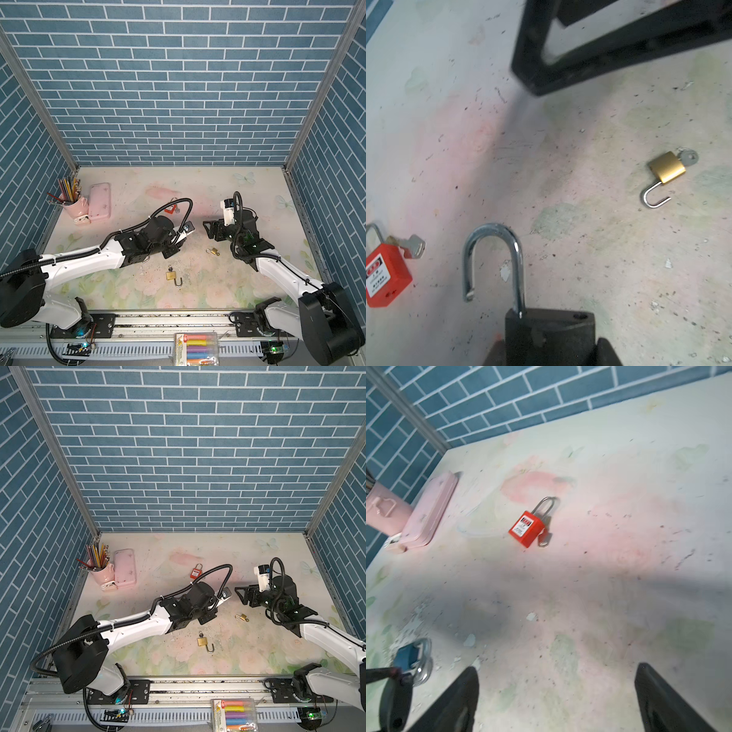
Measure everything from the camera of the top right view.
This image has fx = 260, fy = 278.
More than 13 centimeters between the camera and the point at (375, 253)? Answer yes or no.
Yes
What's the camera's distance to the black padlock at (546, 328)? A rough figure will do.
8 centimeters
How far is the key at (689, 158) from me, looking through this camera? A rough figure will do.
22 centimeters
